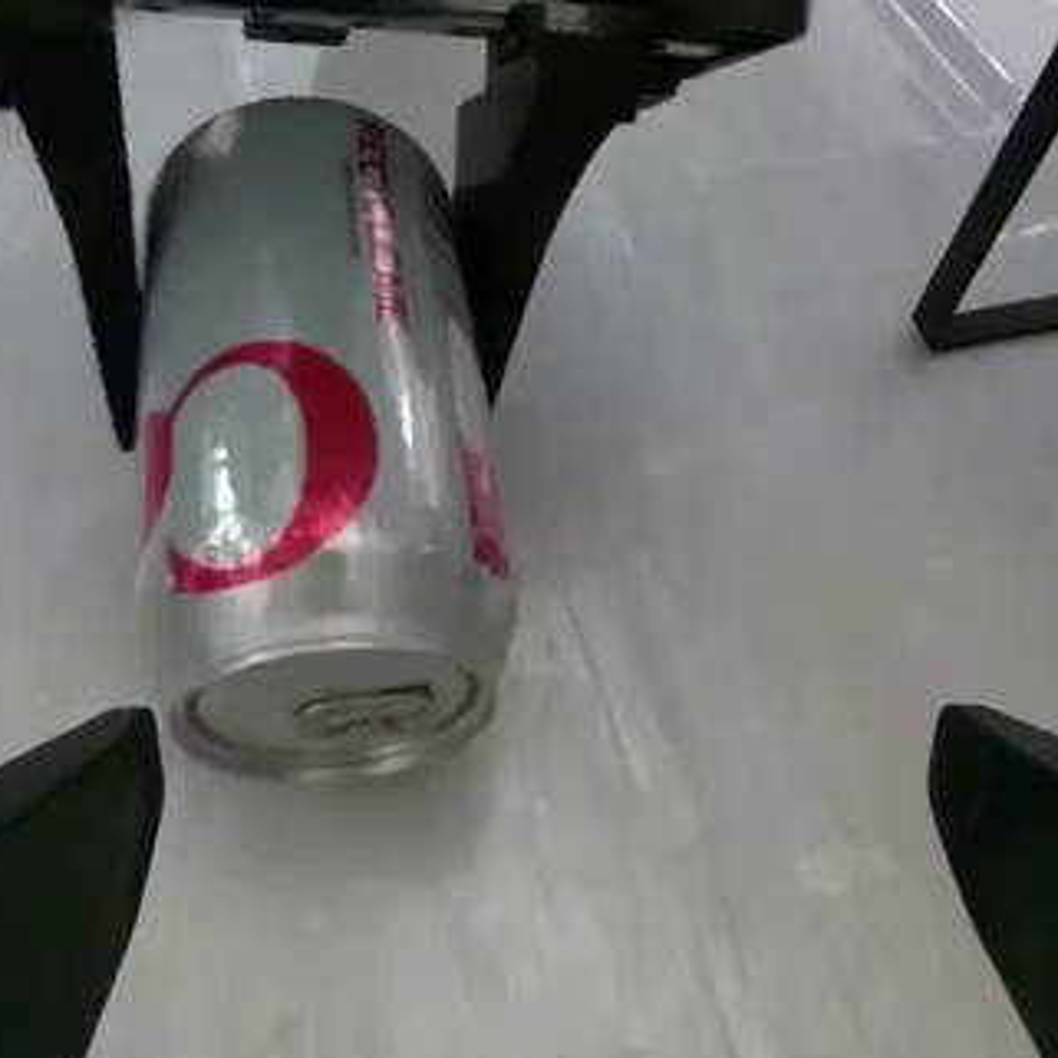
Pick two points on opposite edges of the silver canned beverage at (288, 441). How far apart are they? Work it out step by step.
Real size ≈ 5.5 cm
Edge pixels: (147, 463), (486, 412)
Size in pixels = √((486 − 147)² + (463 − 412)²) = 343 px
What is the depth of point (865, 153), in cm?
31.8
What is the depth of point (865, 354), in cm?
27.2
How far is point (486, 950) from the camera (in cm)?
19.1
